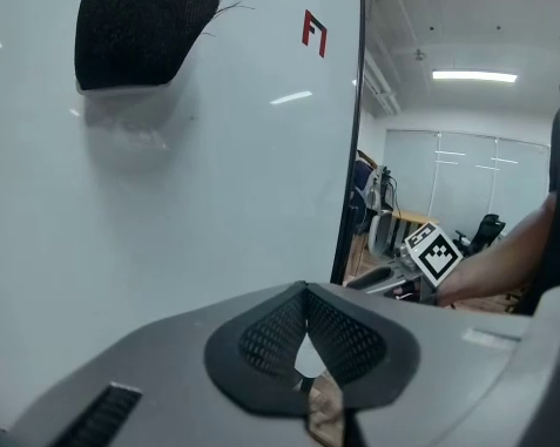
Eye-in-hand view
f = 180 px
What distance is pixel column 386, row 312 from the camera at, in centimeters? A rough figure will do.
7 cm
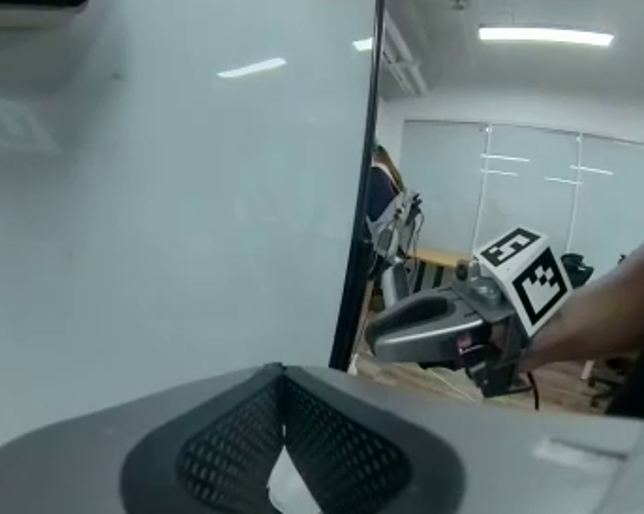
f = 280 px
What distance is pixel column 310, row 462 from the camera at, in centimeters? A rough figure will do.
9 cm
